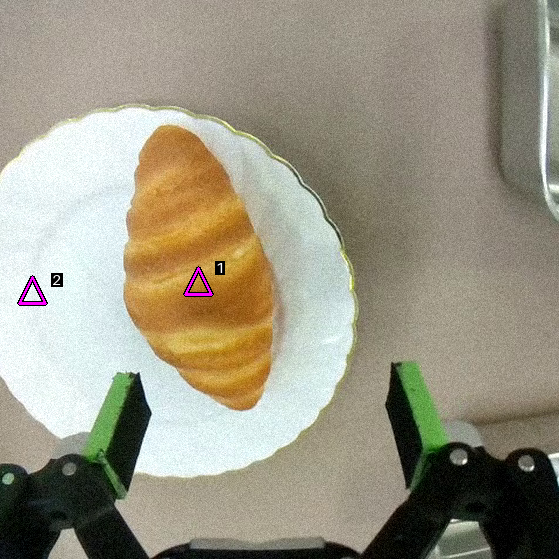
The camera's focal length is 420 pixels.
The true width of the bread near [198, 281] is seven centimetres.
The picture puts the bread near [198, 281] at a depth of seventeen centimetres.
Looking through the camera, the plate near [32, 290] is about twenty-two centimetres away.
